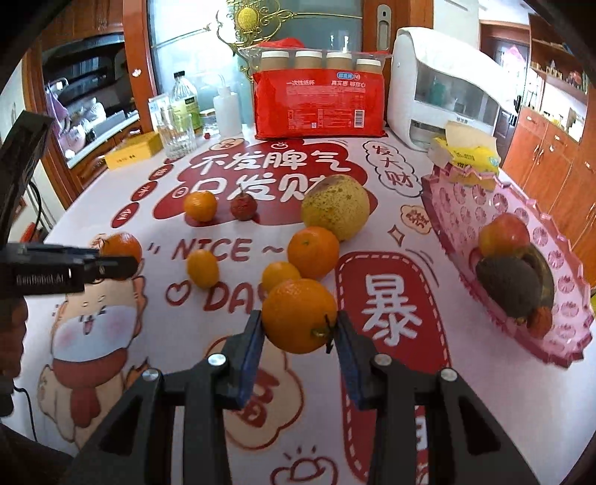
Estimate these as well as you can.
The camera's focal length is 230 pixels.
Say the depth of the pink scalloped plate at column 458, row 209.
about 22.7 cm
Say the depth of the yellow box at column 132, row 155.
about 43.5 cm
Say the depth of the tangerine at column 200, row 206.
about 23.8 cm
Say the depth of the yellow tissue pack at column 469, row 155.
about 30.4 cm
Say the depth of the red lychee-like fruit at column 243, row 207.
about 24.7 cm
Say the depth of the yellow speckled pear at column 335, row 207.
about 19.6 cm
